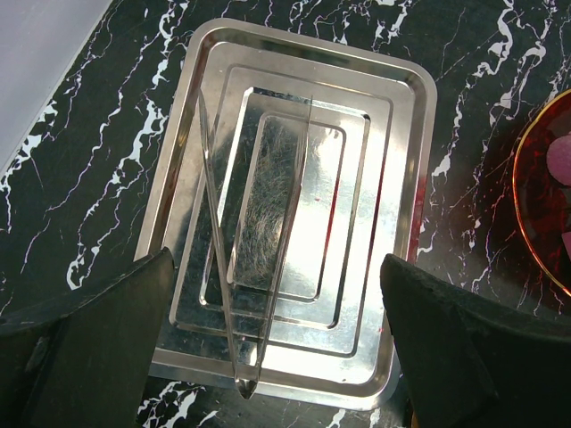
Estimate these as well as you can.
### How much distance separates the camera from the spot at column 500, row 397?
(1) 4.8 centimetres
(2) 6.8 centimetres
(2) 6.8 centimetres

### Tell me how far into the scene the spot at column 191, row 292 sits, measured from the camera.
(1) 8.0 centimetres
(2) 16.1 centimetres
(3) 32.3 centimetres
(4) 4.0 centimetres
(3) 32.3 centimetres

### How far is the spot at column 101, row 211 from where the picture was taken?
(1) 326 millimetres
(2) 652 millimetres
(1) 326 millimetres

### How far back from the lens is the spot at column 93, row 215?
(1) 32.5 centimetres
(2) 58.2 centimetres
(1) 32.5 centimetres

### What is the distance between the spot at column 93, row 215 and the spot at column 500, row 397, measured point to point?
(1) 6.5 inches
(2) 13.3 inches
(2) 13.3 inches

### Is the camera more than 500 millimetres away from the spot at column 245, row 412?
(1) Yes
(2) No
(2) No

